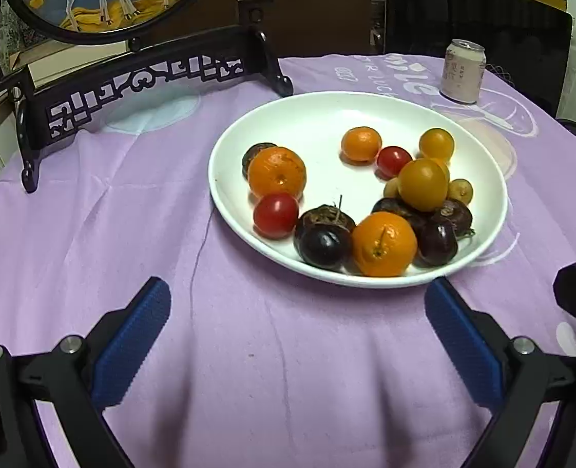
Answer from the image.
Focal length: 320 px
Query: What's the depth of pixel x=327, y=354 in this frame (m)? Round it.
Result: Around 0.18 meters
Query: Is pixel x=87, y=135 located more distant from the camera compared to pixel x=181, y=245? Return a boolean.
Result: True
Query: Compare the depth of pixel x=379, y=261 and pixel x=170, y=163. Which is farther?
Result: Pixel x=170, y=163
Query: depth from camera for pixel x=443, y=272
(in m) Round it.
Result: Around 0.17 meters
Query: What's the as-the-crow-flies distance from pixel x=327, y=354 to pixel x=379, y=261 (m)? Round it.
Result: Around 0.06 meters
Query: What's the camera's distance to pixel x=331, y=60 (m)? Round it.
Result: Around 0.50 meters
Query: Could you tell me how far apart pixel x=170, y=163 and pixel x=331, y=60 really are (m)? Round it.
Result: Around 0.37 meters
